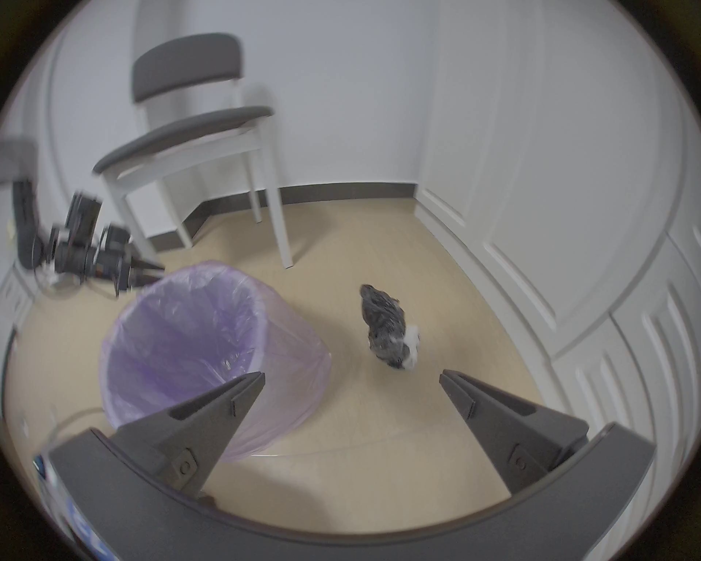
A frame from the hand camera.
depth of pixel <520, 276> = 0.374m
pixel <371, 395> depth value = 0.336m
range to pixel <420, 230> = 0.781m
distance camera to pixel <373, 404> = 0.323m
